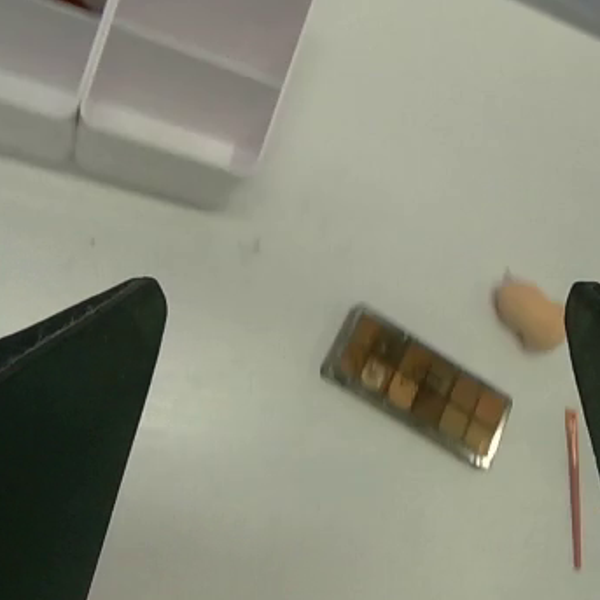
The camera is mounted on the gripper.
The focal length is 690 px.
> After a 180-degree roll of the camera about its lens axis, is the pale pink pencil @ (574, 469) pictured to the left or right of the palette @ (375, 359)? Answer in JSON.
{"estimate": "left"}
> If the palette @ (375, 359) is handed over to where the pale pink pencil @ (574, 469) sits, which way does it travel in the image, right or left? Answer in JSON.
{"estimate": "right"}
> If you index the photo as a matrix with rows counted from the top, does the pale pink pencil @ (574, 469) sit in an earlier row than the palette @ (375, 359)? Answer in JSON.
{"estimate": "no"}
